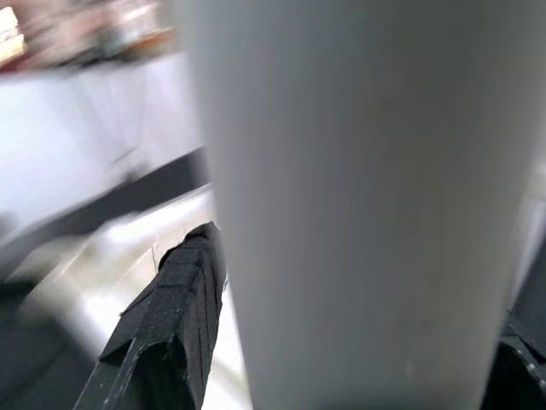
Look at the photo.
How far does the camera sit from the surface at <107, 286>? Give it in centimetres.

32.5 cm

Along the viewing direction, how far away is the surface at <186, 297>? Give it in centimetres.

6.9 cm

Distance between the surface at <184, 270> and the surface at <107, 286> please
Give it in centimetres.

29.1 cm

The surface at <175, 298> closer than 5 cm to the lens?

no

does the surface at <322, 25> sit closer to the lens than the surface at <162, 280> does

yes

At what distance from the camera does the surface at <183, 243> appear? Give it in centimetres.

9.1 cm

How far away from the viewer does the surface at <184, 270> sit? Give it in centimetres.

7.6 cm

